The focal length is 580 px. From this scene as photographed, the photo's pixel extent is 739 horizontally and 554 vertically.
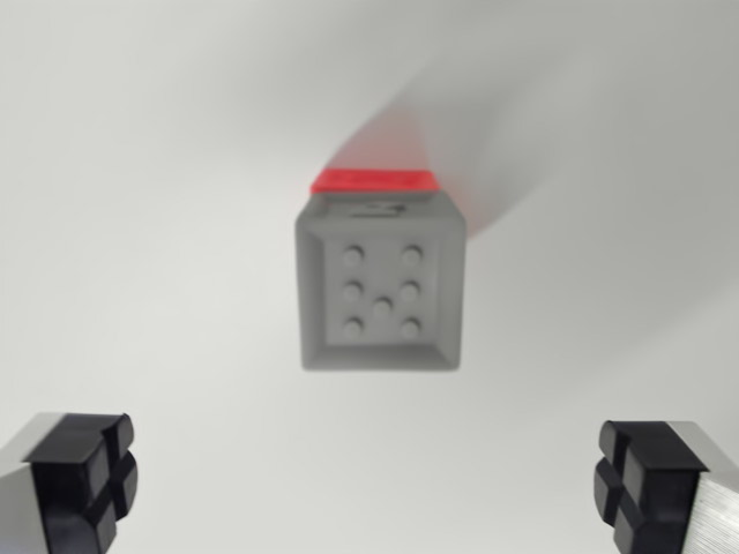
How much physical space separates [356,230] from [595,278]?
0.546ft

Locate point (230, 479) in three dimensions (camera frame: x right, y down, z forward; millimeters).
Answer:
(-86, 117, 343)

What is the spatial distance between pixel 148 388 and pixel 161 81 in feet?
0.54

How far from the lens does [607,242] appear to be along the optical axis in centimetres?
29.9

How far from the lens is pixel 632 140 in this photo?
0.28 meters

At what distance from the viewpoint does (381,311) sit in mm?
197

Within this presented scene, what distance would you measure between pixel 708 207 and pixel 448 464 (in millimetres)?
194

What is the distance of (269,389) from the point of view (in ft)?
1.07

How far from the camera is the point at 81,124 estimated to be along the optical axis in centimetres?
28.4

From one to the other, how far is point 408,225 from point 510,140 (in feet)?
0.39

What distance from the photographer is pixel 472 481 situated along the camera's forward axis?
1.123 ft

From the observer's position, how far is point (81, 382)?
0.33m

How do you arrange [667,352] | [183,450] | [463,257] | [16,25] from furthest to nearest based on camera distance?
1. [183,450]
2. [667,352]
3. [16,25]
4. [463,257]

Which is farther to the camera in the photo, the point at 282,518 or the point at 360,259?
the point at 282,518

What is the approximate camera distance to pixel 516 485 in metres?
0.34

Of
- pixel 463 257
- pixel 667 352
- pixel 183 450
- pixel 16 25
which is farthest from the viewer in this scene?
pixel 183 450

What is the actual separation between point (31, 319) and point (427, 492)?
240 millimetres

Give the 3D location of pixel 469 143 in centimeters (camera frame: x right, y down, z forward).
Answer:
(4.4, -6.6, 28.4)

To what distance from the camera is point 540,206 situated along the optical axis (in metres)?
0.29

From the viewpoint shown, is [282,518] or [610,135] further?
[282,518]

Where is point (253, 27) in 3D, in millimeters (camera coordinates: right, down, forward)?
(-57, -116, 270)

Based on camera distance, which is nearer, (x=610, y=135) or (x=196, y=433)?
(x=610, y=135)

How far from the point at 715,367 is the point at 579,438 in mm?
82
